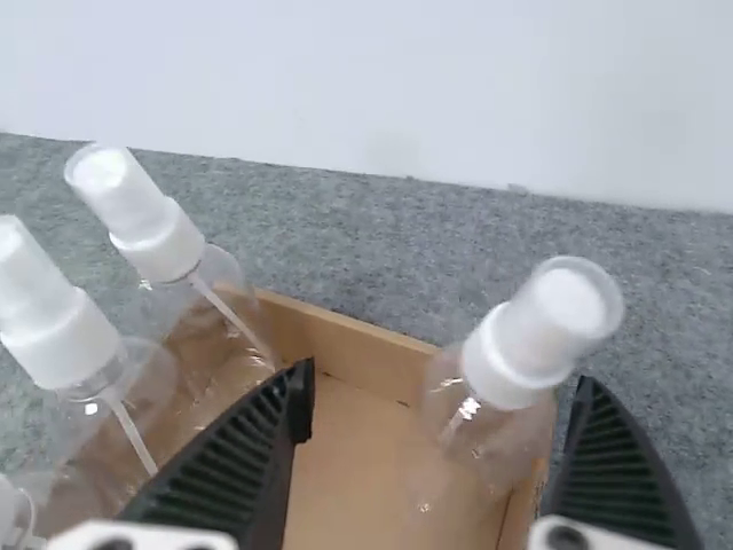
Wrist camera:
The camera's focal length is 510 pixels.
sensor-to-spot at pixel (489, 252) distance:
0.312 m
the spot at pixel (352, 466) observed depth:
0.237 m
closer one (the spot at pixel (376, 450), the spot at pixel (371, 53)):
the spot at pixel (376, 450)
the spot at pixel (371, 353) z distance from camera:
0.234 m
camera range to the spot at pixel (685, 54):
0.255 m
